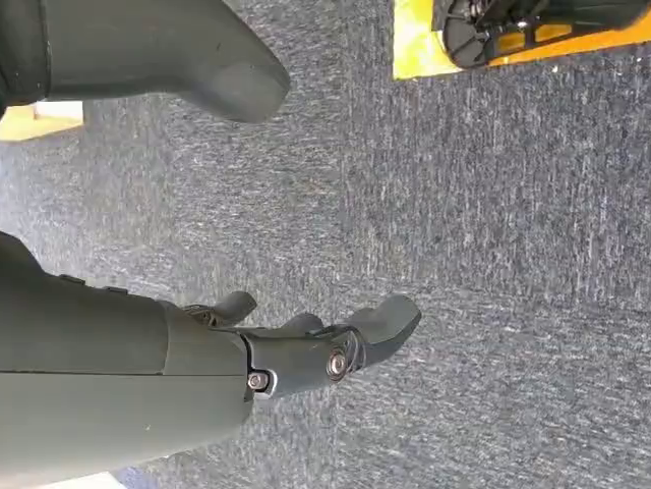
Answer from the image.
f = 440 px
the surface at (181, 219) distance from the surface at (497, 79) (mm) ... 661
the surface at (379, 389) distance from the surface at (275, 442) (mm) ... 280
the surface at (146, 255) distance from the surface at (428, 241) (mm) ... 702
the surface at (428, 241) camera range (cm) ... 61.0
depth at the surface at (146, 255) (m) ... 1.024
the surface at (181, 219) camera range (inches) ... 36.5
